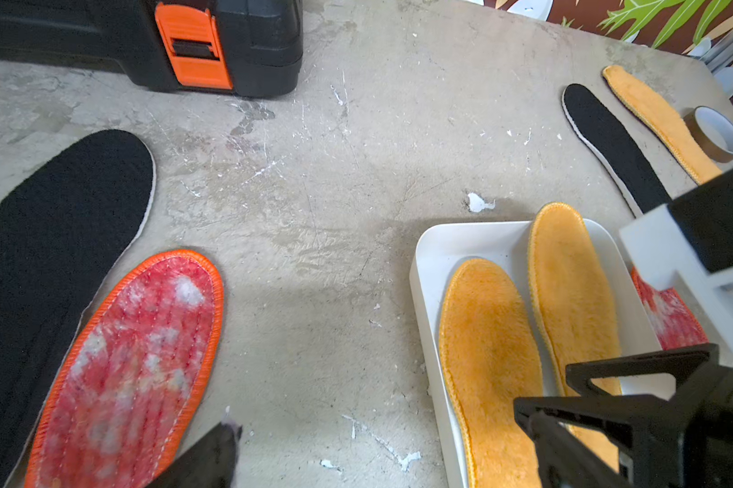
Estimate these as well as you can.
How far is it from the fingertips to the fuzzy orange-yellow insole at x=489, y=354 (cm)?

The fuzzy orange-yellow insole at x=489, y=354 is 14.7 centimetres away.

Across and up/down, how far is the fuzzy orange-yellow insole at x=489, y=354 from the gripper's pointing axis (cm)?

It's 7.2 centimetres right and 6.7 centimetres down.

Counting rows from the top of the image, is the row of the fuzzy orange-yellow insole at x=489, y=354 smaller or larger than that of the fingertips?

The row number is smaller for the fuzzy orange-yellow insole at x=489, y=354.

